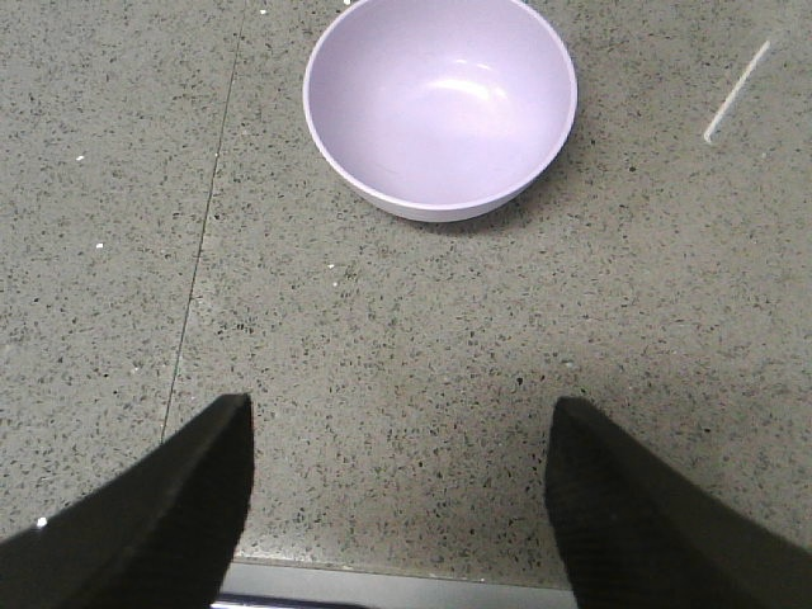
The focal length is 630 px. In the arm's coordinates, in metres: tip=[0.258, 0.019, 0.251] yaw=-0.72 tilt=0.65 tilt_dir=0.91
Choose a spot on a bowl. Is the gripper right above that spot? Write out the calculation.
Bowl: at (440, 102)
Where the gripper would land: (415, 457)
Gap right in the image ≈ 0.012 m
Gap up in the image ≈ 0.197 m
Image right, in the arm's axes = (cos(yaw), sin(yaw)) = (cos(-0.72), sin(-0.72)) = (0.752, -0.659)
Image up, in the arm's axes = (-sin(yaw), cos(yaw)) = (0.659, 0.752)
Move = gap right × image right + gap up × image up = 0.012 × (0.752, -0.659) + 0.197 × (0.659, 0.752) = (0.139, 0.140) m
Goal = tip + move = (0.258, 0.019) + (0.139, 0.140) = (0.397, 0.159) m
Length of the move = √(0.139² + 0.140²) = 0.197 m
Lined up (within 0.02 m)? 0.197 ≥ 0.02, so no
